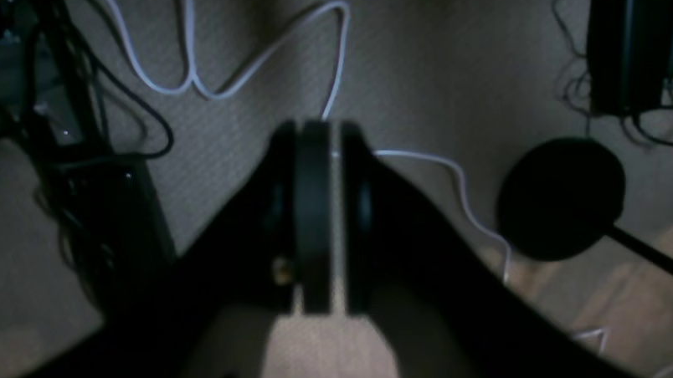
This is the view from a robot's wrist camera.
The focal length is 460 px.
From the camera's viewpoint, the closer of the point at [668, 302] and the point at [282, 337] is the point at [282, 337].
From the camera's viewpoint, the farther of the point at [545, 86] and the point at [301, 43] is the point at [545, 86].
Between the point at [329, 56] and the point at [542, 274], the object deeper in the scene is the point at [542, 274].
